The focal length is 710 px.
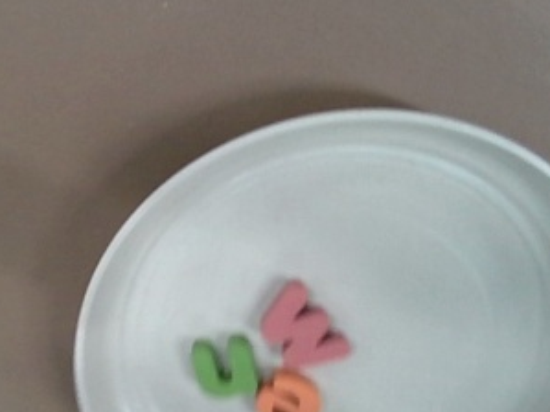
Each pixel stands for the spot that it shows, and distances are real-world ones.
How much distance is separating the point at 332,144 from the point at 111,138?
7.6cm

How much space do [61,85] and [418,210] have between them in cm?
13.1

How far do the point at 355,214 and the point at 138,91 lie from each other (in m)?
0.087

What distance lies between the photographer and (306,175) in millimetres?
252

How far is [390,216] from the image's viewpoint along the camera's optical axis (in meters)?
0.260

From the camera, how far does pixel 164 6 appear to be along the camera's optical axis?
0.237 metres

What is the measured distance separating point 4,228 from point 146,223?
0.061 metres

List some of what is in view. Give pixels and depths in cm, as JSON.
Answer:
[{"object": "beige plate", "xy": [497, 262], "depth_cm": 26.7}]

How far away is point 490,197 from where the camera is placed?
0.836 feet

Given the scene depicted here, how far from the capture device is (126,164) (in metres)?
0.253

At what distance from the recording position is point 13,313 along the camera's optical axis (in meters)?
0.269

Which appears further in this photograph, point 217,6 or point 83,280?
point 83,280

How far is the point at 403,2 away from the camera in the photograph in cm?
24.2

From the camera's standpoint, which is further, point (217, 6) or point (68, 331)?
point (68, 331)

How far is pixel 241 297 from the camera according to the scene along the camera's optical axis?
0.877ft

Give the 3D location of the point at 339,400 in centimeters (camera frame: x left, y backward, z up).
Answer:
(-2.6, -28.6, -7.8)

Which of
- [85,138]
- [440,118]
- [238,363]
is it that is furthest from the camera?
[238,363]

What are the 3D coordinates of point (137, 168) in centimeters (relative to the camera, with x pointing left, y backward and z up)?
(5.0, -25.3, 1.3)
